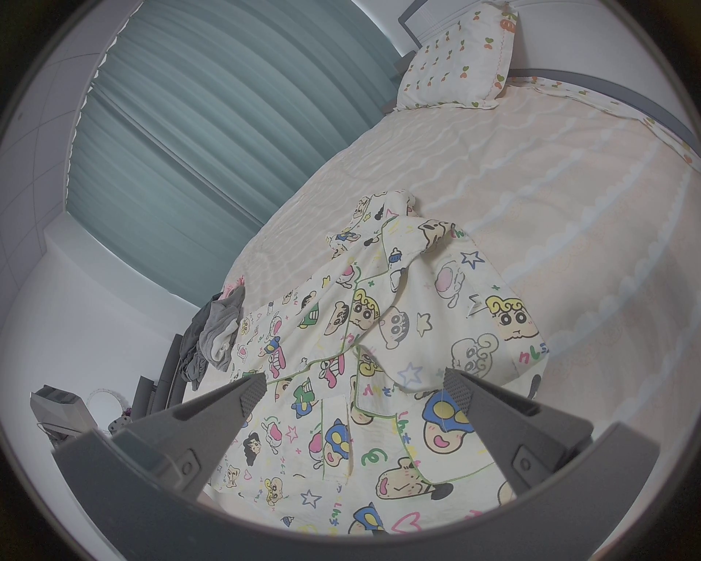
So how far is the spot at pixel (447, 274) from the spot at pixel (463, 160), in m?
0.234
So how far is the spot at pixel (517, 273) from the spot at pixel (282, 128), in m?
1.556
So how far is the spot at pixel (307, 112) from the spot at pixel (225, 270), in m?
1.673
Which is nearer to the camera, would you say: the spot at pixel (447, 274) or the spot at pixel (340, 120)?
spot at pixel (447, 274)
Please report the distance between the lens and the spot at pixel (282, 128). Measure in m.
1.069
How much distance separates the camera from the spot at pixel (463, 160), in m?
0.261
